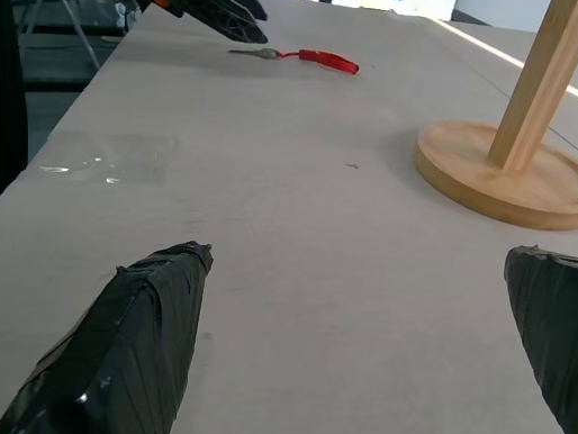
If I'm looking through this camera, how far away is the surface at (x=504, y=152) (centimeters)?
28.0 cm
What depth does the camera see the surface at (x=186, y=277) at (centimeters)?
8.9 cm
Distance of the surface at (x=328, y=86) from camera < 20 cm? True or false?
False
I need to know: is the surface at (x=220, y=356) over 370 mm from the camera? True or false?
False
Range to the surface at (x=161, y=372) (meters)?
0.074 m
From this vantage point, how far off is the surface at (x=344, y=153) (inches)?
12.1 in
